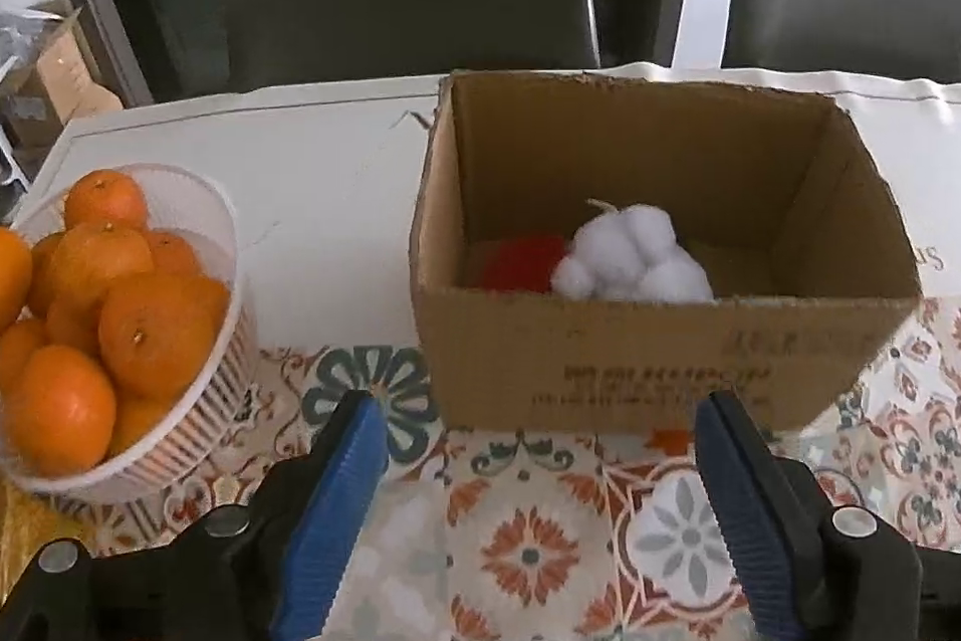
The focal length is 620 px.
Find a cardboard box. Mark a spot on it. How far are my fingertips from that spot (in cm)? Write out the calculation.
Where the fingertips would meet: pixel (537, 406), depth ≈ 13.1 cm
Cardboard box: pixel (772, 190), depth ≈ 39.1 cm
Ahead = object depth − fingertip depth = 39.1 − 13.1 = 26.0 cm
Right of the fingertips ≈ 15.6 cm
Down from the fingertips ≈ -7.1 cm
Distance = √(ahead² + right² + down²) = √(26.0² + 15.6² + (-7.1)²) = 31.1 cm
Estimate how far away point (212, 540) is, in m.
0.072
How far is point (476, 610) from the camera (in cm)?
29.5
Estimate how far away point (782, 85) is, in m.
0.594
